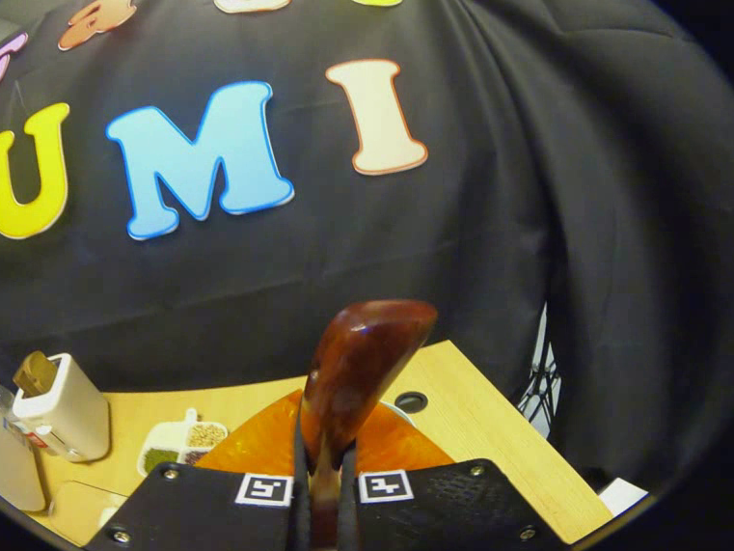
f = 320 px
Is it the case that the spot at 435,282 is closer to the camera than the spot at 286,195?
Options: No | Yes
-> No
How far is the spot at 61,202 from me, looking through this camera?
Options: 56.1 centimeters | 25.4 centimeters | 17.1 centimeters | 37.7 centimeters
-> 37.7 centimeters
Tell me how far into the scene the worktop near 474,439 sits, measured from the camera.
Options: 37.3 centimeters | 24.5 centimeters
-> 37.3 centimeters
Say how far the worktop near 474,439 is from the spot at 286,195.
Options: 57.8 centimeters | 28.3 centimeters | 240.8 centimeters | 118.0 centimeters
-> 57.8 centimeters
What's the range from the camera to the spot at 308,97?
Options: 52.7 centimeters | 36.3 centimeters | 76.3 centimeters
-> 52.7 centimeters
